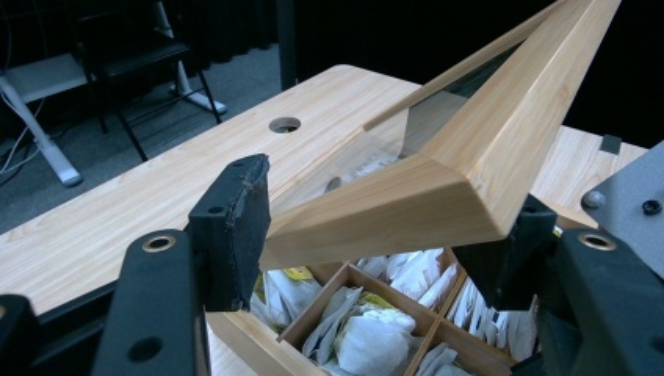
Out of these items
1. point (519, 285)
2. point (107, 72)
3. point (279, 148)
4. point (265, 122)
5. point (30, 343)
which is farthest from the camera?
point (107, 72)

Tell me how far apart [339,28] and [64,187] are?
134.6 cm

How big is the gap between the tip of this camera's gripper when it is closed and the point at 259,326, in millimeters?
135

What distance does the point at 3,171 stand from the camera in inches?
61.19

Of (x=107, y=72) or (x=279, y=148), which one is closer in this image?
(x=279, y=148)

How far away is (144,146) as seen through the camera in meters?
1.698

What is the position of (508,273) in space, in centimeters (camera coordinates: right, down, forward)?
(4.2, 2.1, 8.2)

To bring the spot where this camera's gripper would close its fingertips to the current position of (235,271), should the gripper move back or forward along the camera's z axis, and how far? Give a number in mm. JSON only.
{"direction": "back", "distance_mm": 30}

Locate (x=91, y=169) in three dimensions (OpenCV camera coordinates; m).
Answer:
(-1.117, -0.085, 1.566)

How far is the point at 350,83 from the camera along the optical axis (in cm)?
63.3

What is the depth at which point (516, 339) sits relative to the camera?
204 mm

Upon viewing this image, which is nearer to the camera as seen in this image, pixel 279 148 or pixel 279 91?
pixel 279 148

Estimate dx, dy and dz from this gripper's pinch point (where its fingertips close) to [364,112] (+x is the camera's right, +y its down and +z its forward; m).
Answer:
(0.042, -0.126, 0.442)

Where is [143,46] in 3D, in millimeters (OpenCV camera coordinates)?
(-871, -655, 1554)

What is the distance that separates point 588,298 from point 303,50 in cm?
146.2

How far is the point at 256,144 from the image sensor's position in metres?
0.489

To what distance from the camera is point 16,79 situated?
152.5 centimetres

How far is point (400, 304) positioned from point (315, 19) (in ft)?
4.105

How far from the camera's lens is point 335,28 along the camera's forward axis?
3.934ft

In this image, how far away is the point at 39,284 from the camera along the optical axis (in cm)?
32.0

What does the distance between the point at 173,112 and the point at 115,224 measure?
179.0 cm

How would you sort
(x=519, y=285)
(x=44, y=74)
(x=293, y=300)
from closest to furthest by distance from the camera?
(x=519, y=285)
(x=293, y=300)
(x=44, y=74)

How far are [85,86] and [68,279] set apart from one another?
205.1 cm

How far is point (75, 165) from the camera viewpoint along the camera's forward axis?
159.5 cm

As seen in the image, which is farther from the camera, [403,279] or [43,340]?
[403,279]

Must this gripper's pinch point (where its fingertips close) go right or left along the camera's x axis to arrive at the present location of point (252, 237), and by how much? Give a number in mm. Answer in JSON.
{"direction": "left", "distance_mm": 32}

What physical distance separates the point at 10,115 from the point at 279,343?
2.218 meters
